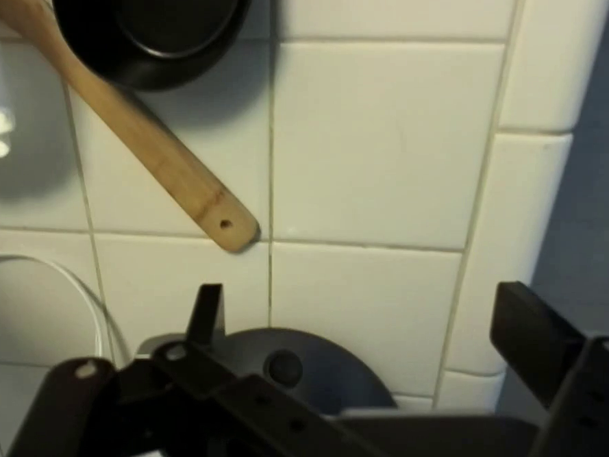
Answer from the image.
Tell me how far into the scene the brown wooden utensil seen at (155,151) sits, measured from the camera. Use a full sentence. The z-distance from the camera to the brown wooden utensil seen at (155,151) is 27.0cm.
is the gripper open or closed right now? open
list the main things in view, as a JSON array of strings ["wooden utensil", "black pot or bowl", "dark round object with a knob", "white cord", "white tiled counter", "black gripper"]
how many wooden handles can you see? There is one wooden handle.
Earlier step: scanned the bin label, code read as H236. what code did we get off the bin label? H236
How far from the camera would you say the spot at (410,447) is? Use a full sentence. Looking through the camera, the spot at (410,447) is about 8.8cm away.
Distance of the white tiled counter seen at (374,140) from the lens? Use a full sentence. Seen from the camera, the white tiled counter seen at (374,140) lies at a depth of 27.0cm.
